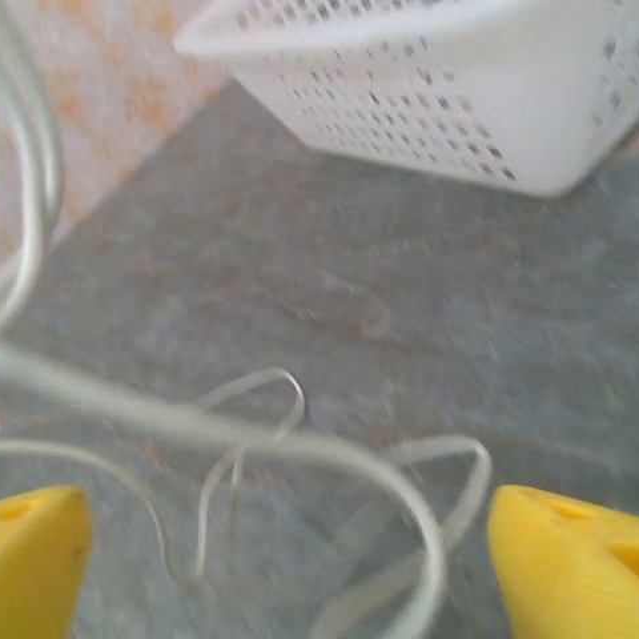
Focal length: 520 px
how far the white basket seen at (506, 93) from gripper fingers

5.9in

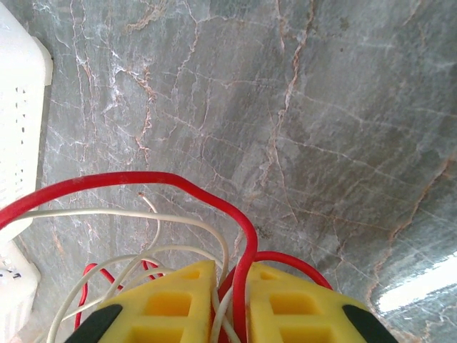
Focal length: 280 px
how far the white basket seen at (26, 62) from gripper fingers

6.0in

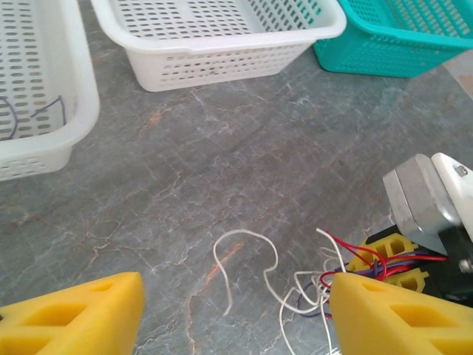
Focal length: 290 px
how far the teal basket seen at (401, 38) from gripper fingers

15.1in

